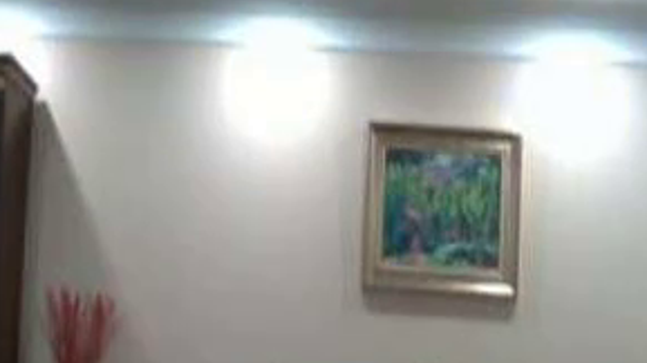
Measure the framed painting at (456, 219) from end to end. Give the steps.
Real size ≈ 78.5 cm
Edges: (363, 214), (517, 223)
Size in the image = √((517 - 363)² + (223 - 214)²) = 154 px
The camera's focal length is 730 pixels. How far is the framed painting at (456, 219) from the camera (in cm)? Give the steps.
Depth = focal length · real size / size in the image = 730 · 78.5 / 154 = 372.1 cm
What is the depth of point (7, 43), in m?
3.894
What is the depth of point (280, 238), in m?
3.784
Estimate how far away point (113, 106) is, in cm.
389.3
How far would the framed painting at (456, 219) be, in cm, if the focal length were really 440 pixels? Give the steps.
Depth = focal length · real size / size in the image = 440 · 78.5 / 154 = 224.3 cm
